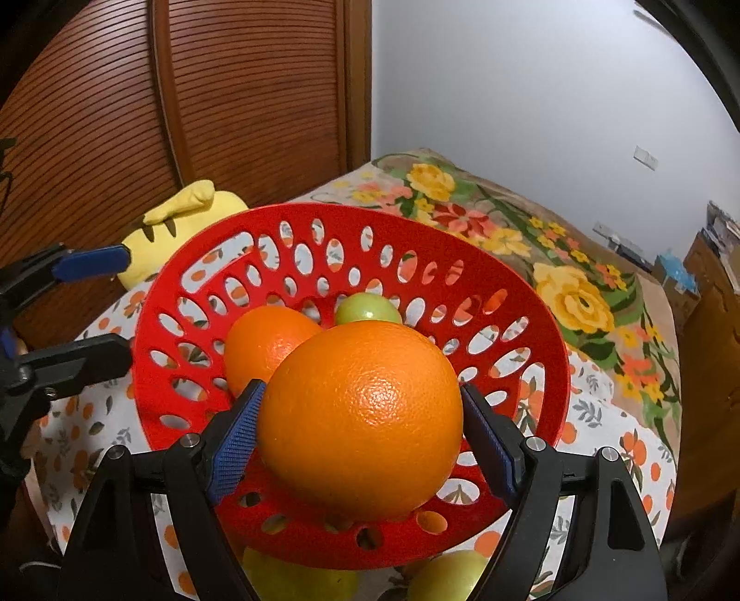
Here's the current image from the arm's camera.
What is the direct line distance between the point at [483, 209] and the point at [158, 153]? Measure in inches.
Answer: 43.6 inches.
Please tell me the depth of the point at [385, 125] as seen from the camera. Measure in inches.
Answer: 74.6 inches.
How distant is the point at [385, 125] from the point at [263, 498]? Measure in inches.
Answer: 92.6 inches.
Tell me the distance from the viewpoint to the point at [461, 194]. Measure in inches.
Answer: 40.1 inches.
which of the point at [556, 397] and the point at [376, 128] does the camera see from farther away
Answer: The point at [376, 128].
